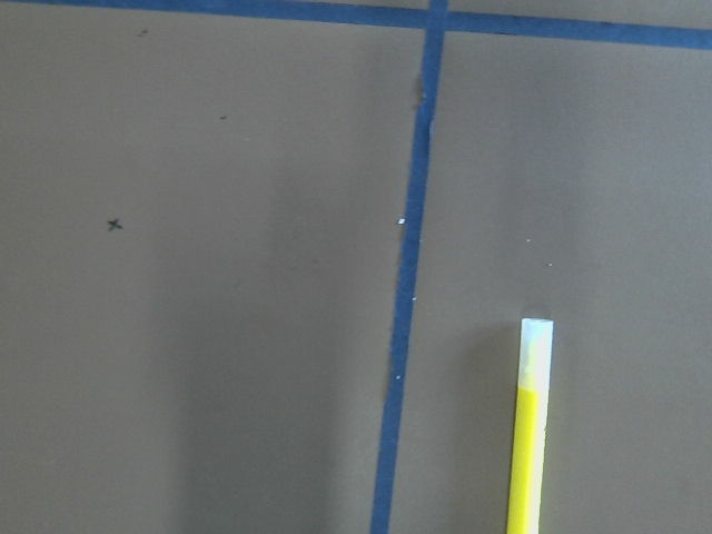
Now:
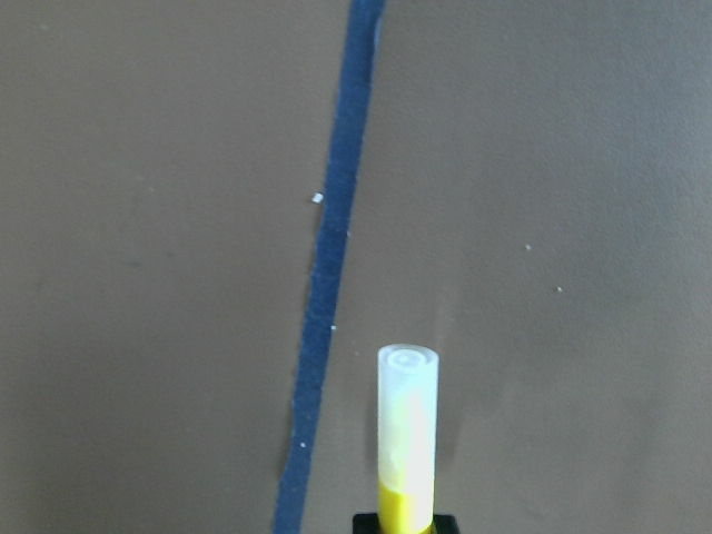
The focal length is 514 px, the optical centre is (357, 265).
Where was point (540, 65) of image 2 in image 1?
[523, 137]
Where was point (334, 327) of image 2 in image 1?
[414, 298]
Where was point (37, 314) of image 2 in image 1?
[234, 301]
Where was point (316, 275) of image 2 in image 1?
[402, 267]
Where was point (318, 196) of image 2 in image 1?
[402, 220]
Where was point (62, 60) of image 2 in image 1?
[255, 154]
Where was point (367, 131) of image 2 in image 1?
[428, 181]
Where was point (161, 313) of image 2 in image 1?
[309, 296]
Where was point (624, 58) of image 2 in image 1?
[571, 130]
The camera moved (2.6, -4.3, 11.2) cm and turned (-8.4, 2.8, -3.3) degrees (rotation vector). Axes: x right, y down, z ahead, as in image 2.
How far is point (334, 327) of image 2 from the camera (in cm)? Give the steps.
Match in image 1: (414, 298)
Lens distortion: small
Without the rotation = (414, 298) rotated by (8.4, -2.8, 3.3) degrees = (389, 225)
Parallax in y = 225 - 327 = -102 px
Pixels from centre = 225 - 265 = -40 px
Depth = (focal length * move down - pixels from centre * move ahead) / parallax = (514 * (-4.3) - (-40) * 11.2) / (-102) = (-2210.2 - (-448)) / (-102) = -1762.2 / (-102) = 17.3 cm
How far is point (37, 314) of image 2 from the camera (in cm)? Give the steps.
Match in image 1: (234, 301)
Lens distortion: small
Without the rotation = (234, 301) rotated by (8.4, -2.8, 3.3) degrees = (207, 218)
Parallax in x = 207 - 37 = 170 px
Pixels from centre = 207 - 357 = -150 px
Depth = (focal length * move right - pixels from centre * move ahead) / parallax = (514 * 2.6 - (-150) * 11.2) / 170 = (1336.4 - (-1680)) / 170 = 3016.4 / 170 = 17.7 cm
